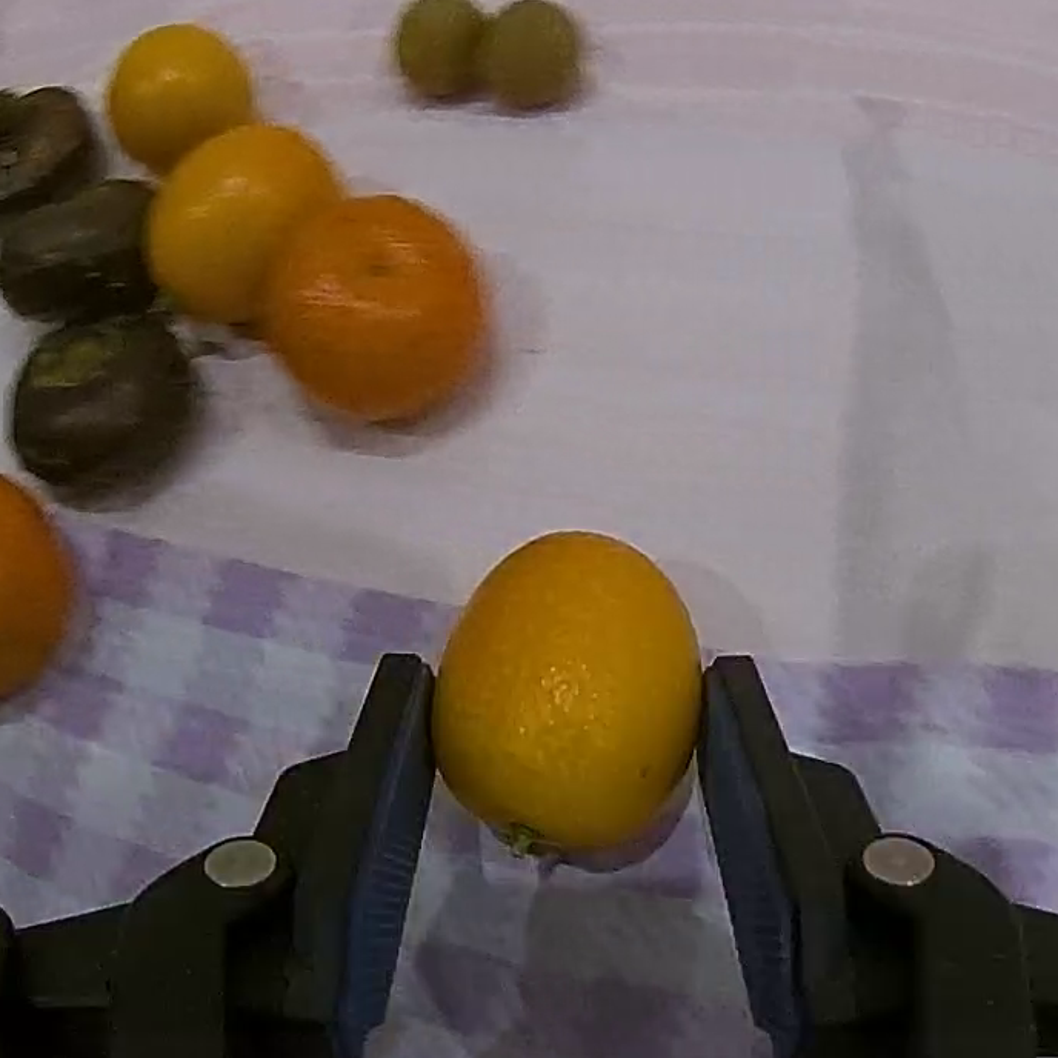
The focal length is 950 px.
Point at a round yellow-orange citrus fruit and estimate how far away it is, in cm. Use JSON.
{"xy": [566, 694], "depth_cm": 10.4}
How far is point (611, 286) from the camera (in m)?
0.179
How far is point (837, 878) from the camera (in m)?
0.076
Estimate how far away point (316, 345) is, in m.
0.150
